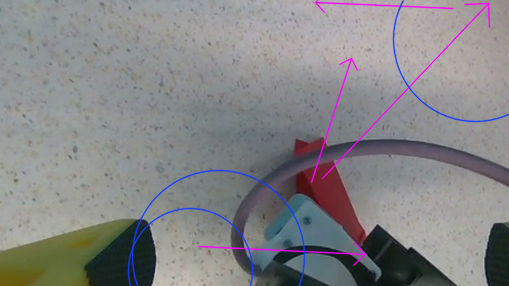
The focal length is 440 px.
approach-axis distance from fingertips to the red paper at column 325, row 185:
242 mm
